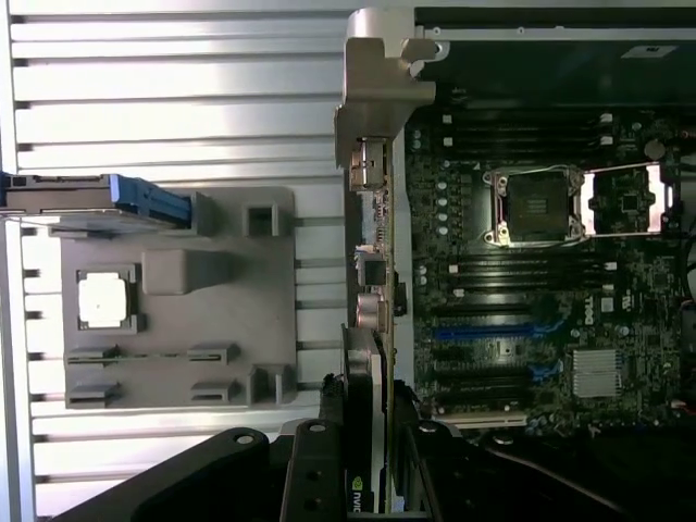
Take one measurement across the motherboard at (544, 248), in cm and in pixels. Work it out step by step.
True size: about 30.3 cm
Edge pixels: (543, 110), (547, 432)
Size in the image = sqrt((547 - 543)^2 + (432 - 110)^2) = 322 px
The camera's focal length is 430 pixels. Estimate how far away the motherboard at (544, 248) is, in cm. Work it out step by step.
Distance = focal length * true size / size in the image = 430 * 30.3 / 322 = 40.5 cm
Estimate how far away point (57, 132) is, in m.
0.406
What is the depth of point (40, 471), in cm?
41.1
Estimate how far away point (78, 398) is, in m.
0.383
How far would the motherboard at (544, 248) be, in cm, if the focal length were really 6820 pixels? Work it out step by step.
Distance = focal length * true size / size in the image = 6820 * 30.3 / 322 = 641.8 cm
